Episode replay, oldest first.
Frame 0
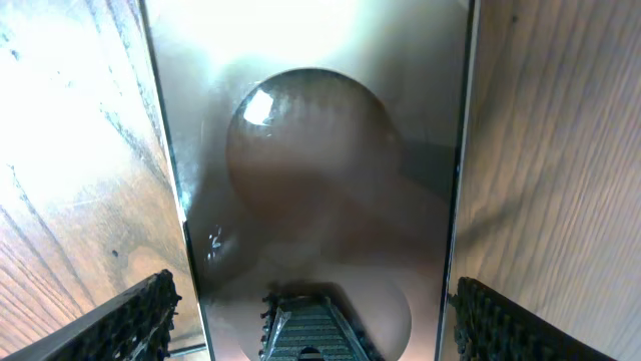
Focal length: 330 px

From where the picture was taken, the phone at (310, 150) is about 7 inches away.
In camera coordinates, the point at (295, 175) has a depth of 7 inches.
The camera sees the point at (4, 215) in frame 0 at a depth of 7 inches.
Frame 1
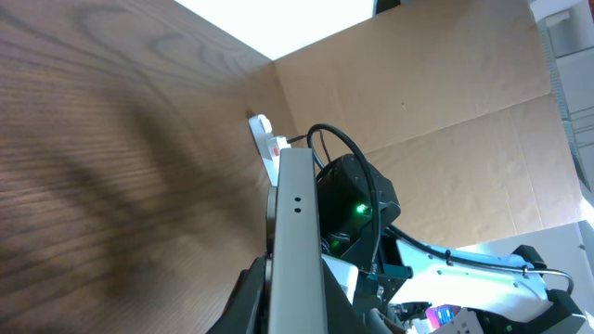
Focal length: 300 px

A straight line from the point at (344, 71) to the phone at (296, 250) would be 40 inches long.
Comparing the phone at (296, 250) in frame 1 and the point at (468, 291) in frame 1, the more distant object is the point at (468, 291) in frame 1.
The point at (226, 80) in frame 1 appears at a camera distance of 24 inches.
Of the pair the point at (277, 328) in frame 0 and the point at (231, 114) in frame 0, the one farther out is the point at (231, 114) in frame 0.
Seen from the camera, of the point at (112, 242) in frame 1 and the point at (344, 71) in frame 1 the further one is the point at (344, 71) in frame 1.
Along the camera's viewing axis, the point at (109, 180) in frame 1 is 11 inches out.
